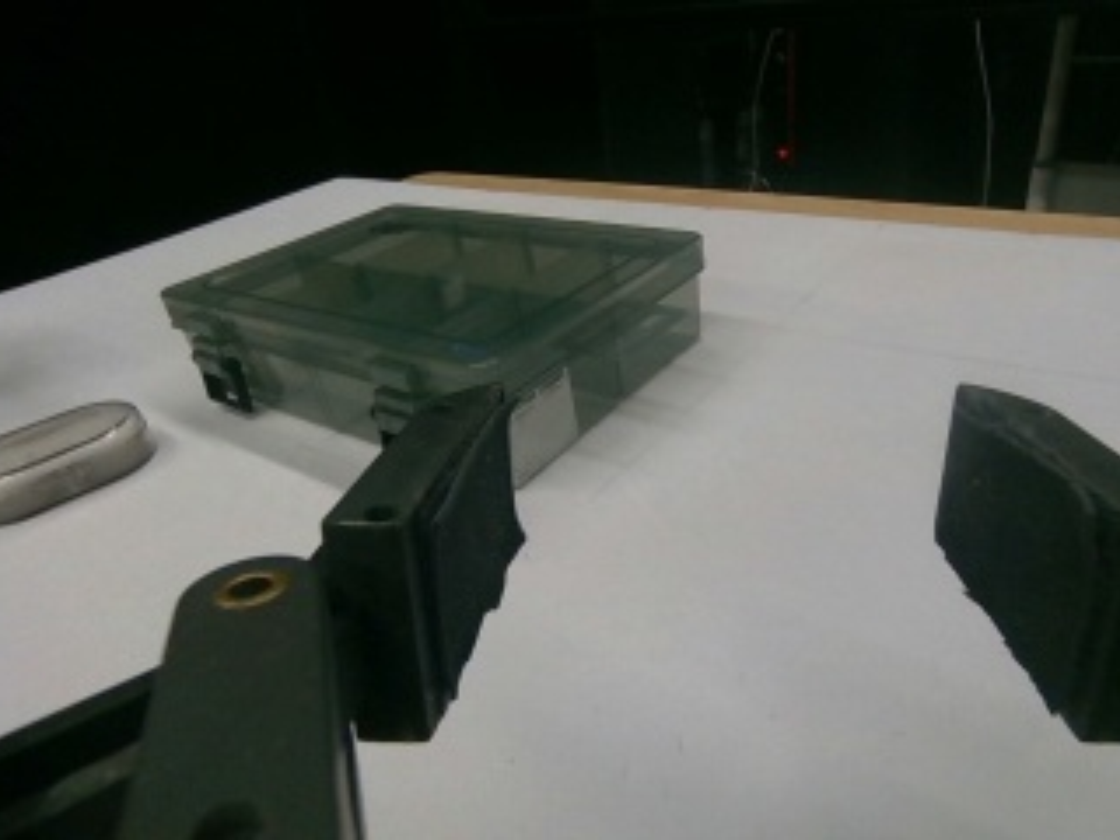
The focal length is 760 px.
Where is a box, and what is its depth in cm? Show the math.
Position in the image: (418, 306)
Opposite edges: (174, 319), (662, 363)
Size in the image = sqrt((662 - 174)**2 + (363 - 319)**2) = 490 px
Physical size ~ 20.6 cm
Distance = focal length * physical size / size in the image = 760 * 20.6 / 490 = 32.0 cm
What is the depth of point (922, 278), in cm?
37.1
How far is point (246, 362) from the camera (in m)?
0.306
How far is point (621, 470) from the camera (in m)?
0.257
